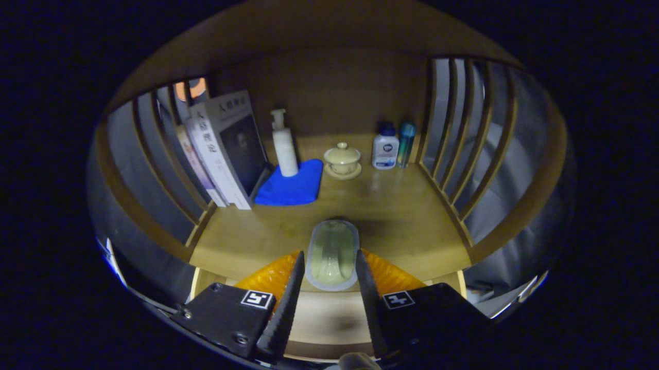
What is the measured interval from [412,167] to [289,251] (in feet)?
1.25

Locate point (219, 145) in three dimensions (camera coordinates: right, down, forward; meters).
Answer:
(-0.187, -0.078, 0.214)

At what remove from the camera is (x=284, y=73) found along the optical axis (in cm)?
25.8

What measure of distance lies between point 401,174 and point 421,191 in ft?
0.26

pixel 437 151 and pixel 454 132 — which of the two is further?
pixel 437 151

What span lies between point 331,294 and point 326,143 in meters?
0.36

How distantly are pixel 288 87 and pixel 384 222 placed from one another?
0.37 metres

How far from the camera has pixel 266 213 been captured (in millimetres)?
311

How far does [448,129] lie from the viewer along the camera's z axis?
0.25 meters

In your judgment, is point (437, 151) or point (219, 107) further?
point (437, 151)

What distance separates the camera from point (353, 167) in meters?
0.37

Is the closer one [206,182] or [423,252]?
[423,252]

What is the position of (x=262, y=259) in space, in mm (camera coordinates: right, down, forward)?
(-116, 135, 226)

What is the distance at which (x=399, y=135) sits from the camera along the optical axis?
1.201 feet

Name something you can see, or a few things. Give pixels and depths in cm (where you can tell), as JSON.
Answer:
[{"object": "open drawer", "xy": [319, 313]}, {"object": "slatted wooden side wall", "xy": [154, 154]}, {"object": "countertop", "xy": [391, 216], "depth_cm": 28.9}, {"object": "dark cap", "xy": [388, 129], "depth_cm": 33.5}]

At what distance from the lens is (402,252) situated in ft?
0.74

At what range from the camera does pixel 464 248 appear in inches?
8.04

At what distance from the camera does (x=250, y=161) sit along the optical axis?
0.33 m
